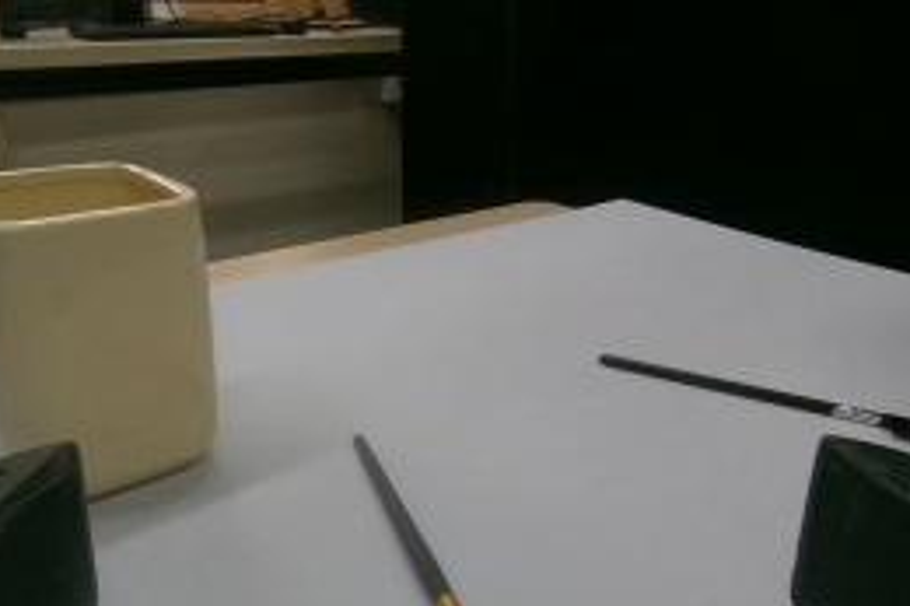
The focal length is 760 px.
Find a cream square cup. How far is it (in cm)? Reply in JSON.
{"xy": [82, 320], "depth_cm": 25.5}
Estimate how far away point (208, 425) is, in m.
0.310
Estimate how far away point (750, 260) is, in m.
0.571
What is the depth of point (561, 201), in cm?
148.9
